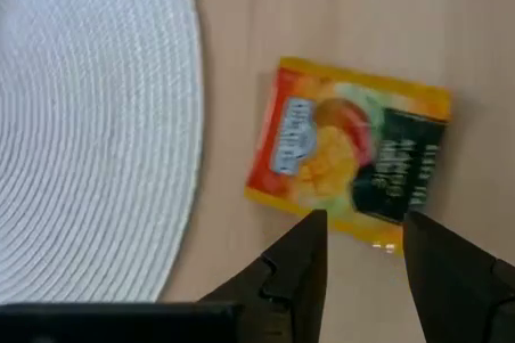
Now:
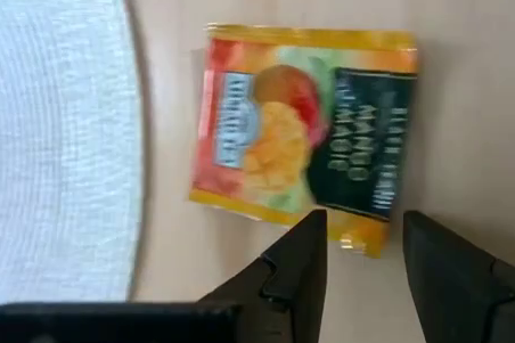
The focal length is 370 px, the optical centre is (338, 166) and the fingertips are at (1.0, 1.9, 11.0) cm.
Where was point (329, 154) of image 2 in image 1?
[373, 173]
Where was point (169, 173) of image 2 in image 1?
[224, 171]
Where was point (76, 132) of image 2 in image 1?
[134, 126]
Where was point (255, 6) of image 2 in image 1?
[319, 46]
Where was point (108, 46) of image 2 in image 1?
[175, 56]
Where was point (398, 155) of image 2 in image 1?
[427, 180]
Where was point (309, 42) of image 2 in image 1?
[365, 84]
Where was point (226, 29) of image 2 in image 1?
[294, 62]
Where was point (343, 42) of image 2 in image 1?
[393, 89]
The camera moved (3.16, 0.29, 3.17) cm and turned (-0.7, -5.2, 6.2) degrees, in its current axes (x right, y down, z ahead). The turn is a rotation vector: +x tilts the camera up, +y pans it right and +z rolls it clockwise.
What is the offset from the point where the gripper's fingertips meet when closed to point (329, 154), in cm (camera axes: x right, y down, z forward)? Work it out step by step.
Same point in image 1: (373, 173)
Lens distortion: small
With the camera's turn undone = (373, 173) rotated by (0.7, 5.2, -6.2) degrees = (408, 163)
Shift in x = 408 − 329 = 79 px
Pixels from centre = 408 − 338 = 70 px
Depth = (focal length × move right − pixels from centre × move ahead) / shift = (370 × 3.16 − 70 × 3.17) / 79 = (1169.2 − 221.9) / 79 = 947.3 / 79 = 12.0 cm
Right of the camera = (x − centre x) × depth / focal length = (329 − 338) × 12.0 / 370 = -0.3 cm
Down from the camera = (y − centre y) × depth / focal length = (154 − 166) × 12.0 / 370 = -0.4 cm
Offset = (right, down, depth) − fingertips = (-0.3, -0.4, 12.0) − (1.0, 1.9, 11.0) = (-1.3, -2.3, 1.0) cm
Between the fingers? no
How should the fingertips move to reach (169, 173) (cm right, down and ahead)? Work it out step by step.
Same point in image 1: (224, 171)
Lens distortion: small
With the camera's turn undone = (224, 171) rotated by (0.7, 5.2, -6.2) degrees = (261, 177)
Shift in x = 261 − 169 = 92 px
Pixels from centre = 261 − 338 = -77 px
Depth = (focal length × move right − pixels from centre × move ahead) / shift = (370 × 3.16 − (-77) × 3.17) / 92 = (1169.2 − (-244.09)) / 92 = 1413.29 / 92 = 15.4 cm
Right of the camera = (x − centre x) × depth / focal length = (169 − 338) × 15.4 / 370 = -7.0 cm
Down from the camera = (y − centre y) × depth / focal length = (173 − 166) × 15.4 / 370 = 0.3 cm
Offset = (right, down, depth) − fingertips = (-7.0, 0.3, 15.4) − (1.0, 1.9, 11.0) = (-8.0, -1.6, 4.4) cm
Between the fingers? no
